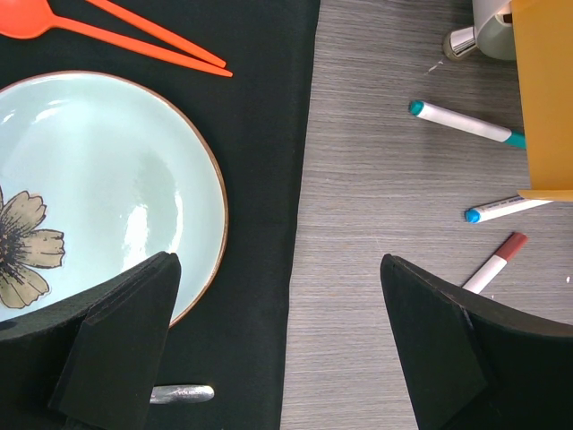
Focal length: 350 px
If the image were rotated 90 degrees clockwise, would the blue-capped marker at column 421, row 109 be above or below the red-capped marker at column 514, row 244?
above
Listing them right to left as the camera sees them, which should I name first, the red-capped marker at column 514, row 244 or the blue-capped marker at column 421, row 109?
the red-capped marker
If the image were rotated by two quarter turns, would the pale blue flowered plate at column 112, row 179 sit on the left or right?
right
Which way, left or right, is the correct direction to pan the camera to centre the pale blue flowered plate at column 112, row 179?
left
